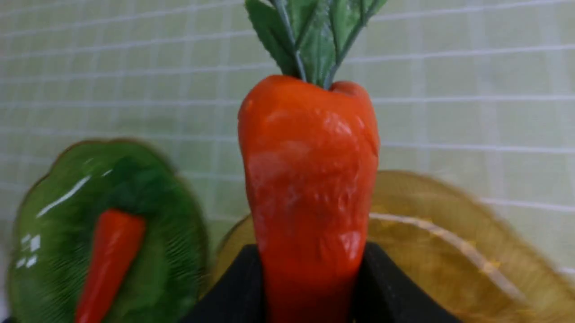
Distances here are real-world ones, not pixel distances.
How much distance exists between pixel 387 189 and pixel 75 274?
13.08 inches

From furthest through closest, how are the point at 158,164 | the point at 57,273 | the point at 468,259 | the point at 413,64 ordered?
1. the point at 57,273
2. the point at 158,164
3. the point at 413,64
4. the point at 468,259

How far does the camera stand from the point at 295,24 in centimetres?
8.8

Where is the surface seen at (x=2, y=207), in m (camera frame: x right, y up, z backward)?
(-0.357, -0.047, -0.497)

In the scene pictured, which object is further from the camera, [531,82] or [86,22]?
[86,22]

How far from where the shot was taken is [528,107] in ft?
0.93

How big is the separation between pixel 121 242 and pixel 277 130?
314mm

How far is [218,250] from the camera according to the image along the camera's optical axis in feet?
1.05

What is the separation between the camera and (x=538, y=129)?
27.6 cm

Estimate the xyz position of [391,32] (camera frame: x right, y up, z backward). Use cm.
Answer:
(7.9, 11.4, -34.2)

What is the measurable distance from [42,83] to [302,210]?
0.56 meters

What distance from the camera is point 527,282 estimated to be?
243 millimetres

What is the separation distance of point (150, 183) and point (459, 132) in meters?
0.26

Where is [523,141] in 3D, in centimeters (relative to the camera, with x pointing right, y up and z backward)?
(15.4, 1.8, -27.8)

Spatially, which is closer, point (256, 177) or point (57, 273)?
point (256, 177)

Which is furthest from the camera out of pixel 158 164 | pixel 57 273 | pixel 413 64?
pixel 57 273

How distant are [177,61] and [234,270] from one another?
1.256 feet

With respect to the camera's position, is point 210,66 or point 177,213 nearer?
point 177,213

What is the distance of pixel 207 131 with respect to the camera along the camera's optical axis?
395 mm

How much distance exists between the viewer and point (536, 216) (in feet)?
0.86

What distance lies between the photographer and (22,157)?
0.50 meters

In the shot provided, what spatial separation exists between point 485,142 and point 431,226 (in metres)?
0.07

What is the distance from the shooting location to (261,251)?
0.10 m
